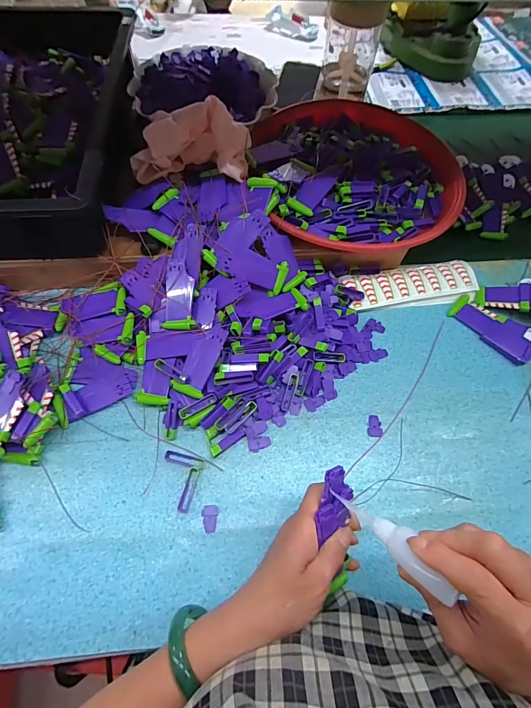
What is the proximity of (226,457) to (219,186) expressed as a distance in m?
0.344

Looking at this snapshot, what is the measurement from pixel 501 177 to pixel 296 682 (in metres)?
0.740

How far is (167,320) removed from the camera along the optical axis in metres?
0.442

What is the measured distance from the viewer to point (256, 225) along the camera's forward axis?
43.0 cm

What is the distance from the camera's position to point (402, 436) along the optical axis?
428mm

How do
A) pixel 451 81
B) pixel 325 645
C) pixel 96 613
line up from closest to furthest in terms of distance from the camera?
pixel 325 645 → pixel 96 613 → pixel 451 81

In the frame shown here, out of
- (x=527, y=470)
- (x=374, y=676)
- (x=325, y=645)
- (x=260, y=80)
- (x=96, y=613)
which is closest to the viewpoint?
(x=374, y=676)

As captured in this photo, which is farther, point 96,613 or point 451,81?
point 451,81

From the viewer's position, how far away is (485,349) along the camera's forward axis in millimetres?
482

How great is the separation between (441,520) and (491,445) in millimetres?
115

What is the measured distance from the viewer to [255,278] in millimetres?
445

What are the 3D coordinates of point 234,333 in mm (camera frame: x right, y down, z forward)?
(-39, -25, 432)

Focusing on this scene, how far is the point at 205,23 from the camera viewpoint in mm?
876

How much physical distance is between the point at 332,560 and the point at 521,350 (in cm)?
37.5

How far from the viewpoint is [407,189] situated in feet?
1.648

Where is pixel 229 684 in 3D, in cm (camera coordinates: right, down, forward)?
(-2.3, 21.2, 22.6)

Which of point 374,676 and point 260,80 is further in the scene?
point 260,80

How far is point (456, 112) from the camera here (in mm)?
759

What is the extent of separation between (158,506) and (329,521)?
0.193 m

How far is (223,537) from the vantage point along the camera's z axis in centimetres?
37.6

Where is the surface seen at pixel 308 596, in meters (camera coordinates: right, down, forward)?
(0.034, 0.188, 0.273)

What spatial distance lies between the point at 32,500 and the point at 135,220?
13.73 inches
